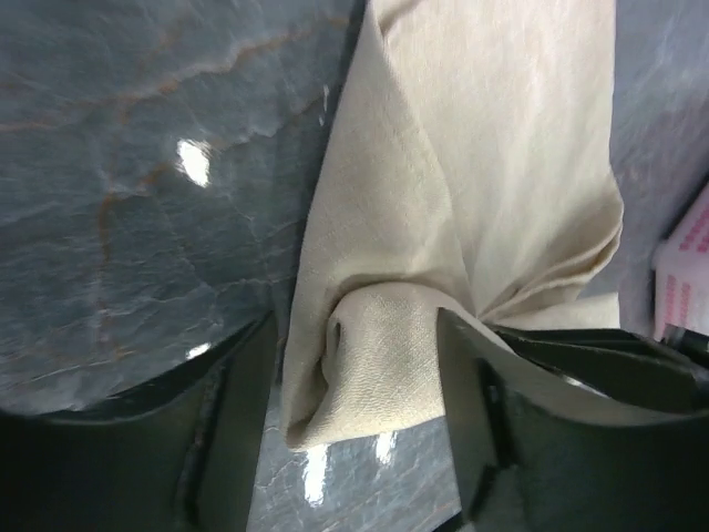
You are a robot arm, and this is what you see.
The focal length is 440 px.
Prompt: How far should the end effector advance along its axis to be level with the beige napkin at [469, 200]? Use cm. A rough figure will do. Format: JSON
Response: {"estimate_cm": 7}

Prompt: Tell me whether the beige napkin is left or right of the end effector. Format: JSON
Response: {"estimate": "right"}

